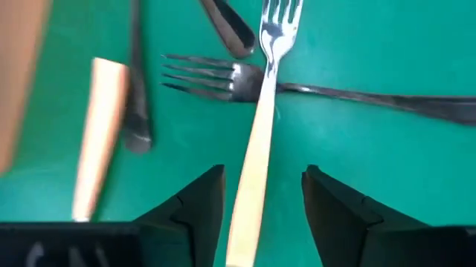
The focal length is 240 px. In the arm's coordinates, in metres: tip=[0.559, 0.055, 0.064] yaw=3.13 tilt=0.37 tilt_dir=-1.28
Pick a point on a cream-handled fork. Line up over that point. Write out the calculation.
Cream-handled fork: pixel (256, 127)
Where the gripper would land: (264, 164)
Offset right in the image: about -0.005 m
Offset up in the image: about 0.023 m
Image right, in the arm's axes = (cos(yaw), sin(yaw)) = (cos(3.13), sin(3.13)) = (-1.000, 0.012)
Image up, in the arm's axes = (-sin(yaw), cos(yaw)) = (-0.012, -1.000)
Move = offset right * image right + offset up * image up = -0.005 * (-1.000, 0.012) + 0.023 * (-0.012, -1.000) = (0.005, -0.023) m
Target = tip + move = (0.559, 0.055) + (0.005, -0.023) = (0.564, 0.032) m
Length of the move = sqrt(0.005^2 + (-0.023)^2) = 0.024 m
Lined up before moving (within 0.02 m)? 0.024 >= 0.02, so no
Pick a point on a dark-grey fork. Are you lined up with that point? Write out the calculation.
Dark-grey fork: pixel (312, 88)
Where the gripper would land: (264, 164)
Offset right in the image: about 0.030 m
Offset up in the image: about 0.048 m
Image right, in the arm's axes = (cos(yaw), sin(yaw)) = (cos(3.13), sin(3.13)) = (-1.000, 0.012)
Image up, in the arm's axes = (-sin(yaw), cos(yaw)) = (-0.012, -1.000)
Move = offset right * image right + offset up * image up = 0.030 * (-1.000, 0.012) + 0.048 * (-0.012, -1.000) = (-0.031, -0.048) m
Target = tip + move = (0.559, 0.055) + (-0.031, -0.048) = (0.528, 0.007) m
Length of the move = sqrt((-0.031)^2 + (-0.048)^2) = 0.057 m
Lined up (within 0.02 m)? 0.057 >= 0.02, so no
